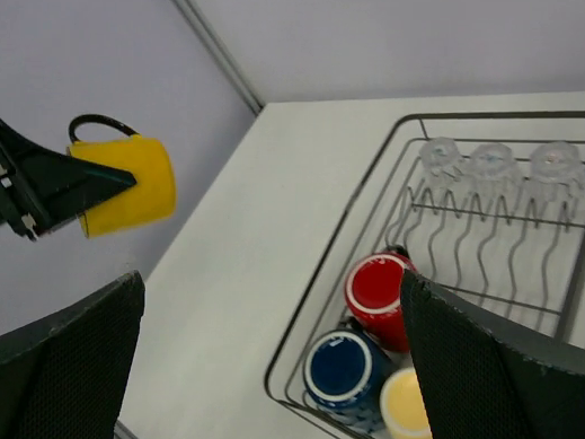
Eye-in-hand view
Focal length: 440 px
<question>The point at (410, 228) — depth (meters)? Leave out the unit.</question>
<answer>0.623</answer>
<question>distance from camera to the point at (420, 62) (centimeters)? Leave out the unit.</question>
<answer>73.4</answer>
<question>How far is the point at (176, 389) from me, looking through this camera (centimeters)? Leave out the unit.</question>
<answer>65.4</answer>
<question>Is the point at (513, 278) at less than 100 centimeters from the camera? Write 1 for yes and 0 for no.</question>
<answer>1</answer>
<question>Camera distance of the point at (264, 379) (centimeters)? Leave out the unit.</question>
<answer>56.9</answer>
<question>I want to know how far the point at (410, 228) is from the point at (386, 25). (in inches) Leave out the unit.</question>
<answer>13.1</answer>
